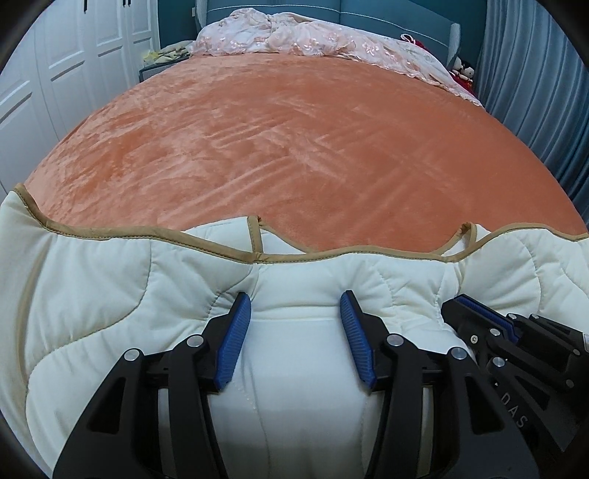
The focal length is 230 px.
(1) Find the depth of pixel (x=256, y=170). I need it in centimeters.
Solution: 19.5 centimeters
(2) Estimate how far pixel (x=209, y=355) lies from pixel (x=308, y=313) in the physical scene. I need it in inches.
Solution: 2.3 inches
